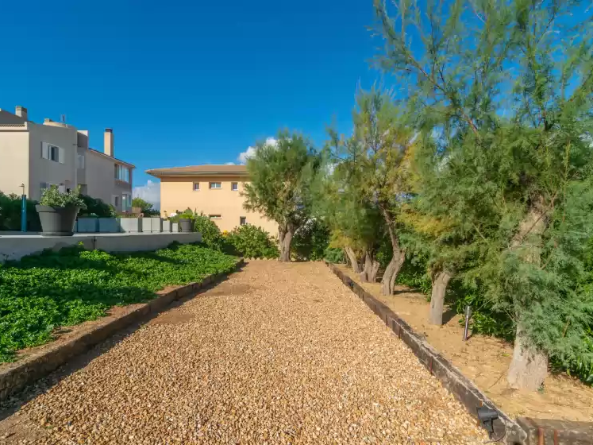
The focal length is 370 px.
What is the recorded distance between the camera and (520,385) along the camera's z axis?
3546mm

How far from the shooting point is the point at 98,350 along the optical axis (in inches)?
168

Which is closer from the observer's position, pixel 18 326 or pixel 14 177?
pixel 18 326

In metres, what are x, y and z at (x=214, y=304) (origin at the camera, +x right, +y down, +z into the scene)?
(-1.62, 1.63, 7.26)

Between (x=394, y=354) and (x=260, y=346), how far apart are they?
1.71 metres

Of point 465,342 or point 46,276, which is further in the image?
point 46,276

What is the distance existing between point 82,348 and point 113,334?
0.74 m

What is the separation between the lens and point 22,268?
21.3 ft

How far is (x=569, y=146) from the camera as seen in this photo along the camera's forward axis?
2.96 meters

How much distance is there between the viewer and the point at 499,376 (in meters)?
3.87

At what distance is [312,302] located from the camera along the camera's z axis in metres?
7.99

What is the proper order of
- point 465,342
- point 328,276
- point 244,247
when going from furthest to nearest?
point 244,247, point 328,276, point 465,342

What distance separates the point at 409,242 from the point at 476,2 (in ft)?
11.8

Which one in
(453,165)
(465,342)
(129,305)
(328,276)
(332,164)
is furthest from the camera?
(328,276)

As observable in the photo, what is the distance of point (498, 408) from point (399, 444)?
0.96 meters

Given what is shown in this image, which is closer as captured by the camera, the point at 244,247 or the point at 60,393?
the point at 60,393

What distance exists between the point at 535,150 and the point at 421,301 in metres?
5.34

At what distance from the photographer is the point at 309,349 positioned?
475cm

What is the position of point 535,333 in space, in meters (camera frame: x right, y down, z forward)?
(2.12, 0.98, 3.25)

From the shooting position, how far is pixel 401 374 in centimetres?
396

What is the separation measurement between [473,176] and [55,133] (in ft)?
90.6

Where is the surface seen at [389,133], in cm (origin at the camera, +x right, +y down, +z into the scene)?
(200, -192, 786)

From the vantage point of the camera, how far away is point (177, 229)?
60.5 ft
